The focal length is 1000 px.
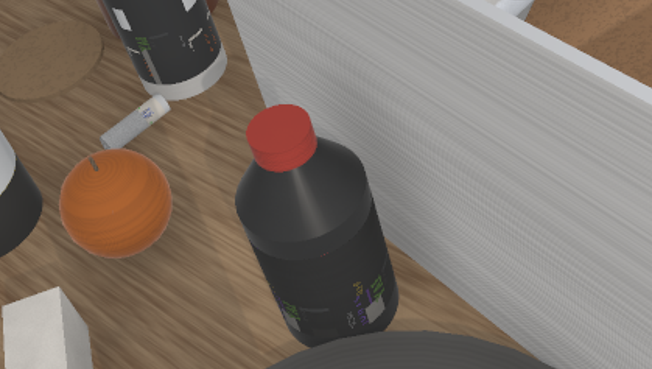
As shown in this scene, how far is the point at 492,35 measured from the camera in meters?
0.35

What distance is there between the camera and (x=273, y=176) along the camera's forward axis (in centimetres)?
45.5

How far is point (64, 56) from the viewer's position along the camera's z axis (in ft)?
2.45

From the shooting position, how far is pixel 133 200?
56.8cm

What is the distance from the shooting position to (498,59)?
35.7 cm

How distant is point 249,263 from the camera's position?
22.96 inches

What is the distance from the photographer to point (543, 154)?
1.224 feet

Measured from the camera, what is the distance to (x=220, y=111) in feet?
2.22

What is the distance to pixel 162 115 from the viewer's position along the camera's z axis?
682 mm
